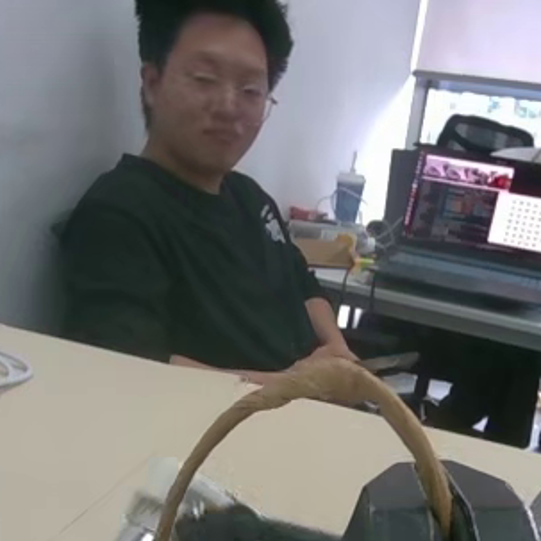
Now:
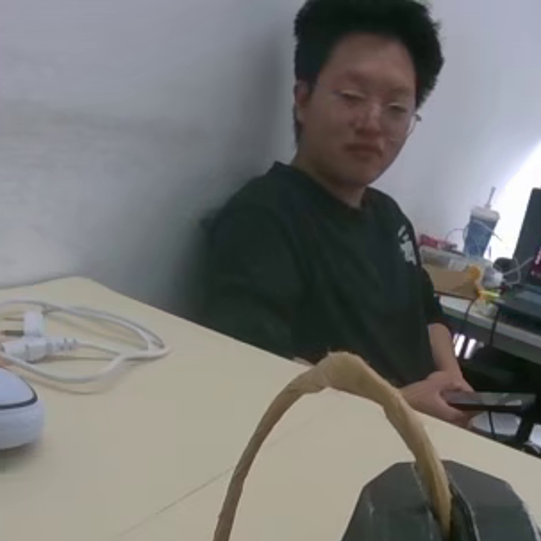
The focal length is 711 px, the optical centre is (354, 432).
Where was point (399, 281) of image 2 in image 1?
[269, 261]
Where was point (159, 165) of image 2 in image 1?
out of view
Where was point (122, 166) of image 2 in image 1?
out of view
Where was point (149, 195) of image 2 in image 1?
out of view
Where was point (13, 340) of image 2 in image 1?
out of view
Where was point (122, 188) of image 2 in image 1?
out of view
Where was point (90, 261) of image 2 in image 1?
out of view
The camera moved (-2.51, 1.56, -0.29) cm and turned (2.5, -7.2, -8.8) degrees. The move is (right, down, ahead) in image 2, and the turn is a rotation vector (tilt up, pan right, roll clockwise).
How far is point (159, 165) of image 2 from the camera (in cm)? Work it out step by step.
Match in image 1: out of view, so can't triangulate
Depth by eye ≈ 94.2 cm
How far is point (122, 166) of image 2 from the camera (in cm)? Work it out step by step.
Match in image 1: out of view, so can't triangulate
Depth by eye ≈ 89.0 cm
